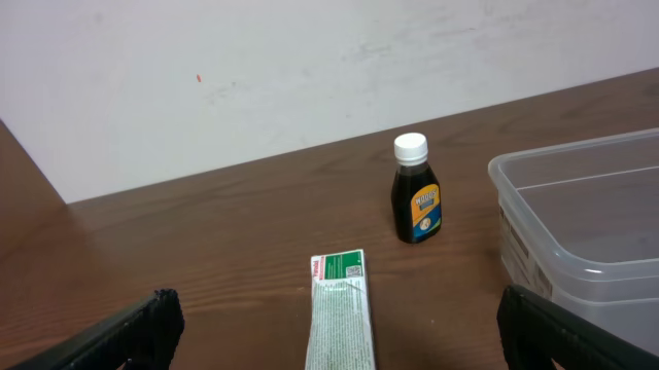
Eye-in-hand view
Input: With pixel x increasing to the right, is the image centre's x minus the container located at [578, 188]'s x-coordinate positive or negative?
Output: Negative
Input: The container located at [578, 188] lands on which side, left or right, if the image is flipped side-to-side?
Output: Left
